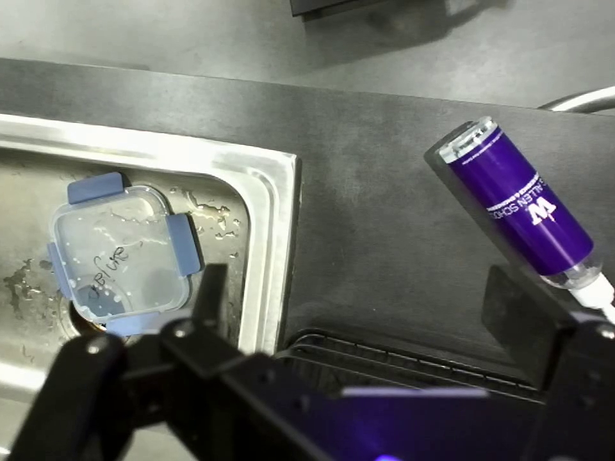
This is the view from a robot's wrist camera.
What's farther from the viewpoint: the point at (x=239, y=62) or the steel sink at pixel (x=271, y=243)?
the point at (x=239, y=62)

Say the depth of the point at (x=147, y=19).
1239 mm

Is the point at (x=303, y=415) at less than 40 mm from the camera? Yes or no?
no

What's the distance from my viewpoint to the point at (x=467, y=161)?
382 mm

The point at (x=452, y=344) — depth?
453 mm

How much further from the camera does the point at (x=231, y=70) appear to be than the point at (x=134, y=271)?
642 mm

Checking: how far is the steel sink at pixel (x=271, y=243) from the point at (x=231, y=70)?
919 mm

